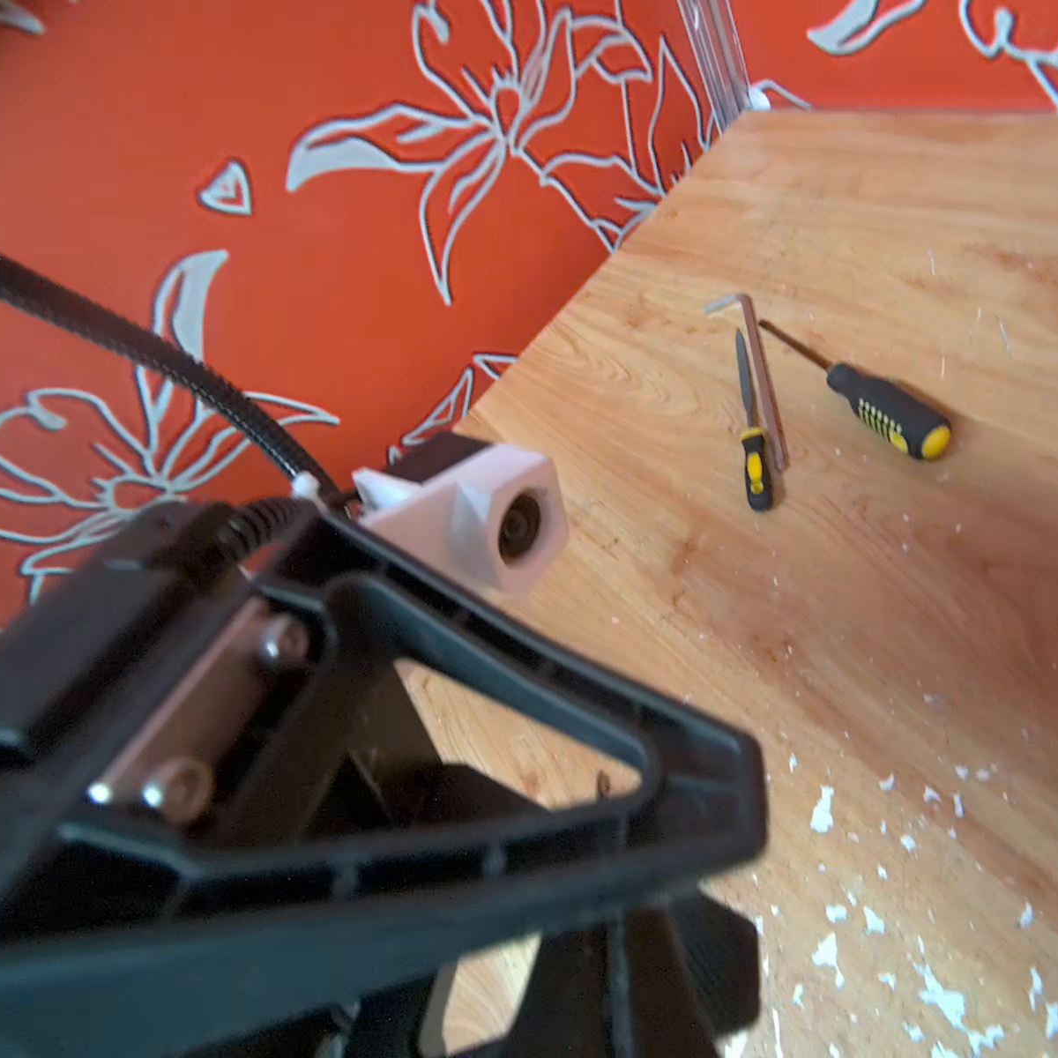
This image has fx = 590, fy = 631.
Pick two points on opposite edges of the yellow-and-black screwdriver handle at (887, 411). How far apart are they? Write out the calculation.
Actual size: about 9.2 cm
Edges: (827, 372), (945, 448)
Size in pixels = sqrt((945 - 827)^2 + (448 - 372)^2) = 140 px
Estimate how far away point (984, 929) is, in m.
0.243
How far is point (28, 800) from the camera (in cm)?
6.3
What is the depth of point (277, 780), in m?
0.074
